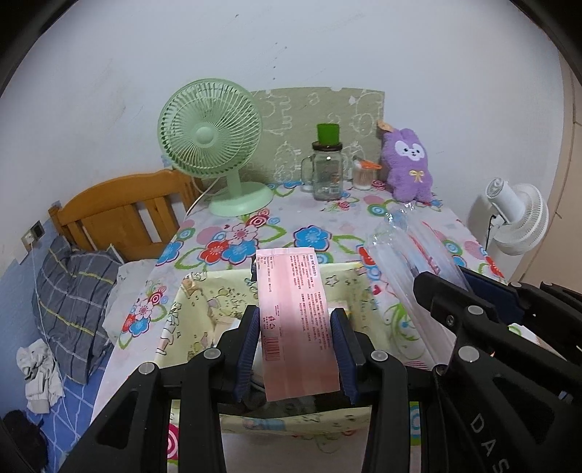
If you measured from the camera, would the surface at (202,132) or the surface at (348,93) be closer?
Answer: The surface at (202,132).
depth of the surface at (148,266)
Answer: 51.0 cm.
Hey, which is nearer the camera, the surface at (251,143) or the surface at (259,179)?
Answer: The surface at (251,143).
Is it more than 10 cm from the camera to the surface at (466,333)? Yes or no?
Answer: No.
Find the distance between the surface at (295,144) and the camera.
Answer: 57.8 cm.
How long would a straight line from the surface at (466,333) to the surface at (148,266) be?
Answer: 63.7 cm.
